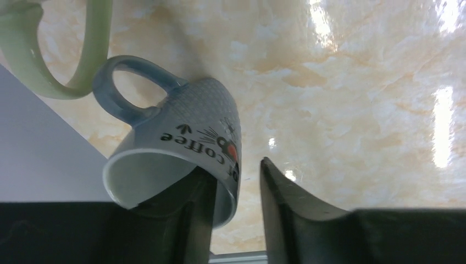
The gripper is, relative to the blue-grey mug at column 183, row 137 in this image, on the right.
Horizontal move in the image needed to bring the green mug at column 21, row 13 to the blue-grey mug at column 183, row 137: right.
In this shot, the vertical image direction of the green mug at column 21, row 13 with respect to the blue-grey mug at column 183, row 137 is up.
